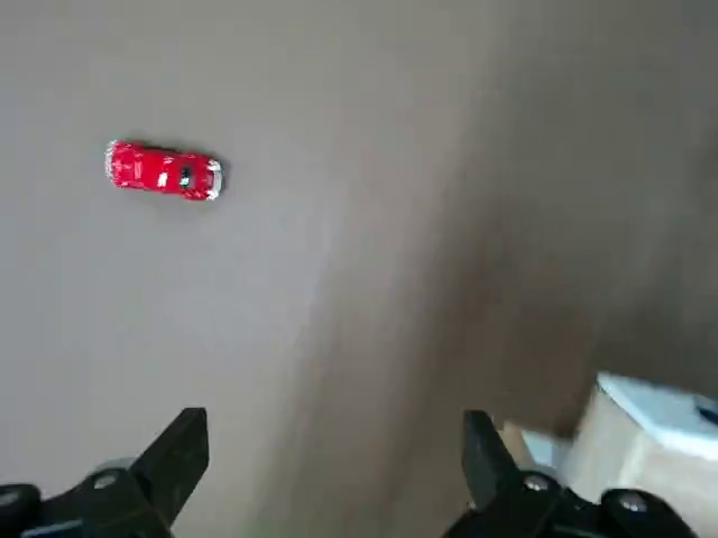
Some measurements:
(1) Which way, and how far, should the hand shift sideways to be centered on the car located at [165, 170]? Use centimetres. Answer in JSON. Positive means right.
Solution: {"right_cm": -17.7}
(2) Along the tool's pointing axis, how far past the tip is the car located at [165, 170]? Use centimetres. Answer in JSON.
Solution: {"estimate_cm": 25.7}
